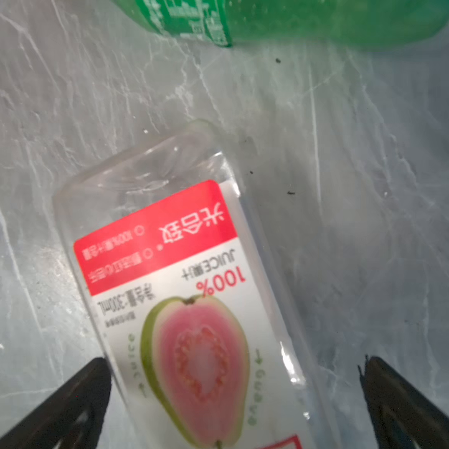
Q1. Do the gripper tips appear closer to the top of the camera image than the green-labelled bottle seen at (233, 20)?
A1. No.

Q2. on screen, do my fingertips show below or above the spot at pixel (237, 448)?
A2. Above.

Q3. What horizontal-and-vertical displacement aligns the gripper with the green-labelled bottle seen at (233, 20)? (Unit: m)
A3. 0.001 metres right; 0.106 metres up.

